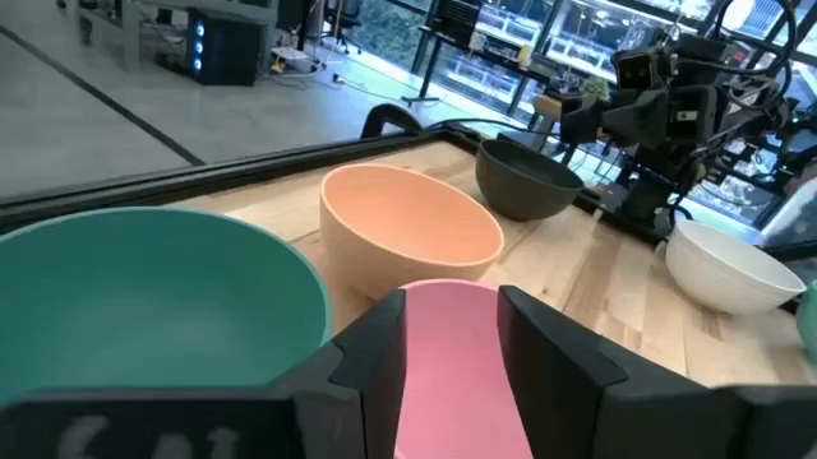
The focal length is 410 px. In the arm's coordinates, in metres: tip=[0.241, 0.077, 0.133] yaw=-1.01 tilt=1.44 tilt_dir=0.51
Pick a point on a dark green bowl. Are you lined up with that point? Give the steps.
Dark green bowl: pixel (160, 297)
Where the gripper would land if lowered vertically: below the picture
Error right in the picture ≈ -0.124 m
Error up in the picture ≈ 0.106 m
Picture right, in the arm's axes = (cos(yaw), sin(yaw)) = (cos(-1.01), sin(-1.01)) = (0.532, -0.847)
Picture up, in the arm's axes = (-sin(yaw), cos(yaw)) = (0.847, 0.532)
Move = error right × picture right + error up × picture up = -0.124 × (0.532, -0.847) + 0.106 × (0.847, 0.532) = (0.024, 0.161) m
New position = tip + move = (0.241, 0.077) + (0.024, 0.161) = (0.265, 0.238) m
Distance to move = √(0.024² + 0.161²) = 0.163 m
Lined up (within 0.02 m)? 0.163 ≥ 0.02, so no
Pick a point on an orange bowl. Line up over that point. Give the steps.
Orange bowl: pixel (410, 231)
Where the gripper would land if lowered vertically: below the picture
Error right in the picture ≈ 0.027 m
Error up in the picture ≈ 0.262 m
Picture right, in the arm's axes = (cos(yaw), sin(yaw)) = (cos(-1.01), sin(-1.01)) = (0.532, -0.847)
Picture up, in the arm's axes = (-sin(yaw), cos(yaw)) = (0.847, 0.532)
Move = error right × picture right + error up × picture up = 0.027 × (0.532, -0.847) + 0.262 × (0.847, 0.532) = (0.236, 0.117) m
New position = tip + move = (0.241, 0.077) + (0.236, 0.117) = (0.477, 0.194) m
Distance to move = √(0.236² + 0.117²) = 0.263 m
Lined up before the move (within 0.02 m)? 0.263 ≥ 0.02, so no
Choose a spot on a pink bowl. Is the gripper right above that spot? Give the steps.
Pink bowl: pixel (461, 422)
Where the gripper would land if lowered vertically: below the picture
Error right in the picture ≈ 0.072 m
Error up in the picture ≈ 0.085 m
Picture right, in the arm's axes = (cos(yaw), sin(yaw)) = (cos(-1.01), sin(-1.01)) = (0.532, -0.847)
Picture up, in the arm's axes = (-sin(yaw), cos(yaw)) = (0.847, 0.532)
Move = error right × picture right + error up × picture up = 0.072 × (0.532, -0.847) + 0.085 × (0.847, 0.532) = (0.110, -0.016) m
New position = tip + move = (0.241, 0.077) + (0.110, -0.016) = (0.351, 0.061) m
Distance to move = √(0.110² + (-0.016)²) = 0.111 m
Lined up (within 0.02 m)? 0.111 ≥ 0.02, so no
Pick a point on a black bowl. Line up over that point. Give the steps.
Black bowl: pixel (531, 186)
Where the gripper would land if lowered vertically: below the picture
Error right in the picture ≈ 0.170 m
Error up in the picture ≈ 0.389 m
Picture right, in the arm's axes = (cos(yaw), sin(yaw)) = (cos(-1.01), sin(-1.01)) = (0.532, -0.847)
Picture up, in the arm's axes = (-sin(yaw), cos(yaw)) = (0.847, 0.532)
Move = error right × picture right + error up × picture up = 0.170 × (0.532, -0.847) + 0.389 × (0.847, 0.532) = (0.420, 0.063) m
New position = tip + move = (0.241, 0.077) + (0.420, 0.063) = (0.661, 0.140) m
Distance to move = √(0.420² + 0.063²) = 0.425 m
Lined up before the move (within 0.02 m)? 0.425 ≥ 0.02, so no
